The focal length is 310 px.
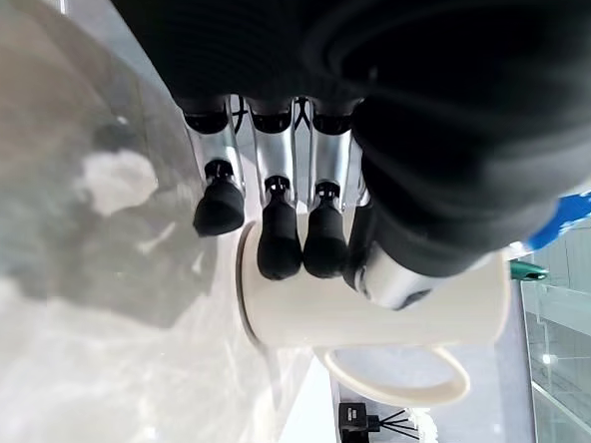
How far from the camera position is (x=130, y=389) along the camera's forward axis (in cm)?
12.1

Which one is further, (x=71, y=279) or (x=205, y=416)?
(x=205, y=416)

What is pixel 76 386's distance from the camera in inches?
4.06

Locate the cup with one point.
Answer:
(382, 316)

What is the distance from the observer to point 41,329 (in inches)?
3.80

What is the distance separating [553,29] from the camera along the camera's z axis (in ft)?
0.131

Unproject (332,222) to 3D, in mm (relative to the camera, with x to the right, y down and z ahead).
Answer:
(16, 1, 136)

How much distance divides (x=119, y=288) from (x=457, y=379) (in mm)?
204

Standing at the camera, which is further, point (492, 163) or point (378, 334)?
point (378, 334)

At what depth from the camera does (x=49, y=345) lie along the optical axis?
98mm

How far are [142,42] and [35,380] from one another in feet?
0.325

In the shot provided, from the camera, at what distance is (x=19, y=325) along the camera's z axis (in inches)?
3.60

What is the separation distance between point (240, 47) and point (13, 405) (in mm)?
112

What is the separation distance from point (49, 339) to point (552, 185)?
5.36 inches

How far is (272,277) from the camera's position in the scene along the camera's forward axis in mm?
127

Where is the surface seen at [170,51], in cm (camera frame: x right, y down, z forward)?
(-2.9, -4.0, 7.6)

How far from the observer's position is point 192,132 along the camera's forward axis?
12.0 centimetres

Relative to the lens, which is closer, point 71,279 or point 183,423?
point 71,279
